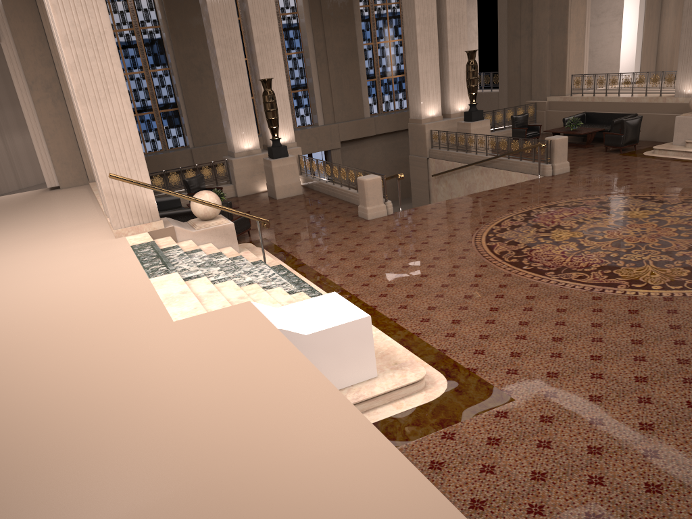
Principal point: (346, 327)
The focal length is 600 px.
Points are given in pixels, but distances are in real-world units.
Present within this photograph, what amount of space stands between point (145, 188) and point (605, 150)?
1222 cm

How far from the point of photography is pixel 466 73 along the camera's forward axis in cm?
1647

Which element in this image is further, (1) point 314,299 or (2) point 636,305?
(2) point 636,305

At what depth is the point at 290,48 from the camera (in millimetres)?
22531

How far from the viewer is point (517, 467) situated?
15.3 ft

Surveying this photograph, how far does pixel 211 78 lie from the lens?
21.1 metres

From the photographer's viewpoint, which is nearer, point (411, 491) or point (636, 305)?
point (411, 491)

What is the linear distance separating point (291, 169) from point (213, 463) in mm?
12290

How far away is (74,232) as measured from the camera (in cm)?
977

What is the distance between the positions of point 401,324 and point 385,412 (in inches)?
76.9

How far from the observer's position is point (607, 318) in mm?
6796

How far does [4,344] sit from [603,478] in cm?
539

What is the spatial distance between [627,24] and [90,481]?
911 inches

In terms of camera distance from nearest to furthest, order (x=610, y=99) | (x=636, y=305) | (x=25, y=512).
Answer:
(x=25, y=512)
(x=636, y=305)
(x=610, y=99)

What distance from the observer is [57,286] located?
7.15 metres

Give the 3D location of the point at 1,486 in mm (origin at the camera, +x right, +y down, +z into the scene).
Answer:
(-2065, 954, 3571)

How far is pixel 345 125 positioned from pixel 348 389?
64.4 ft

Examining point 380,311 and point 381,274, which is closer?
point 380,311

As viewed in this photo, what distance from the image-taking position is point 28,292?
7.04m

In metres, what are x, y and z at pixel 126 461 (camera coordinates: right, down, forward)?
(-1.35, 0.82, 3.65)

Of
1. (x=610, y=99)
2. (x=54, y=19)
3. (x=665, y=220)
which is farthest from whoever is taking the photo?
(x=610, y=99)

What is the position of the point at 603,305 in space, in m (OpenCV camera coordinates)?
(3.08, -0.26, 7.12)

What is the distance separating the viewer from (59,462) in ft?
12.3
